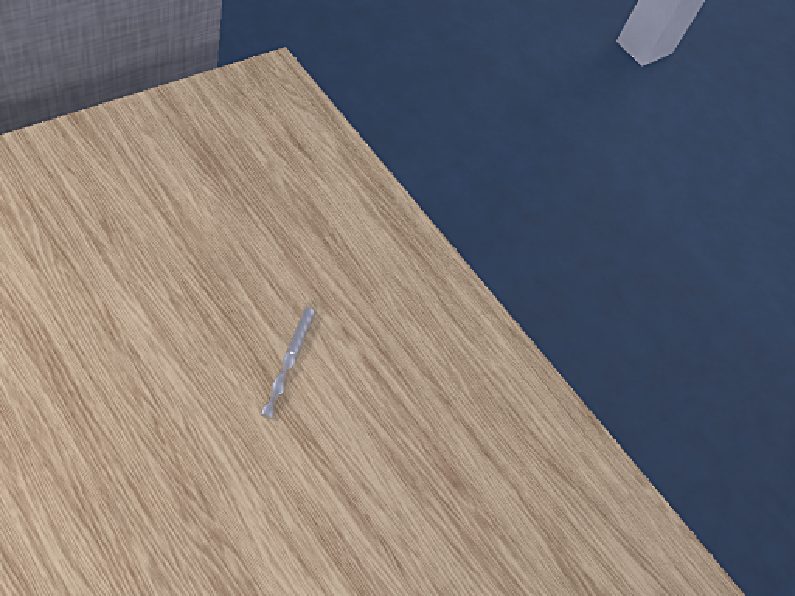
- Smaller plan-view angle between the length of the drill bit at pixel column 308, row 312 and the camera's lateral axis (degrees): 75°
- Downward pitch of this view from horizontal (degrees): 54°
